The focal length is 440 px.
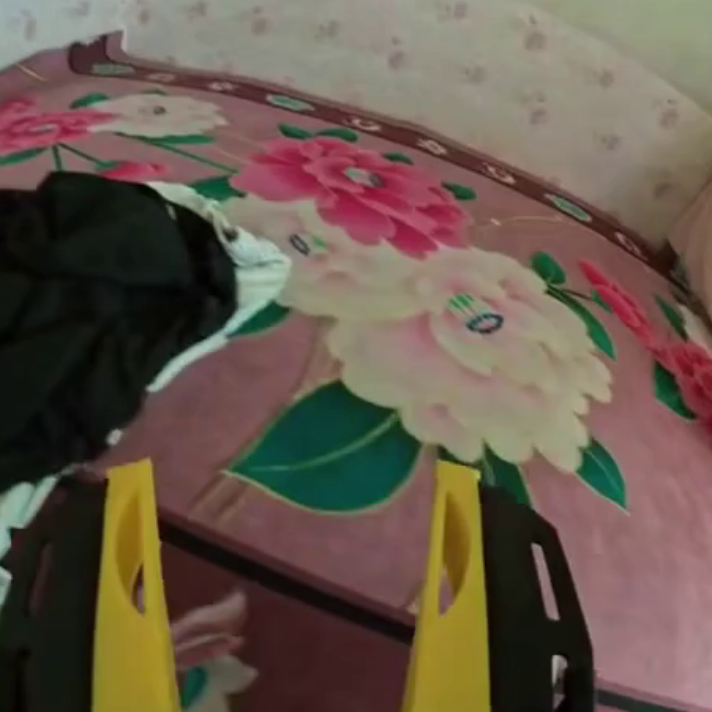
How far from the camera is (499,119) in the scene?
1.72 metres

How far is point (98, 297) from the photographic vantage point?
1.496ft

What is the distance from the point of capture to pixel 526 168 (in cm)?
180.3

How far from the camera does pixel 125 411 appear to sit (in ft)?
1.38

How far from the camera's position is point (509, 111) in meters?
1.69

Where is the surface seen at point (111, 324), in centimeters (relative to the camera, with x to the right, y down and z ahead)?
(-26.6, -4.6, 44.8)

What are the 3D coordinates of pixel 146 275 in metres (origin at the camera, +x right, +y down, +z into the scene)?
(-0.252, -0.109, 0.512)

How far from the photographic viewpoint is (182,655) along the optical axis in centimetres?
28.2

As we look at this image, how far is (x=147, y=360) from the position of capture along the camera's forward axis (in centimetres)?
45.5

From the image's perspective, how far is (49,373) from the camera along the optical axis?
0.38 meters

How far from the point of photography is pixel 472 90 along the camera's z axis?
167.6cm
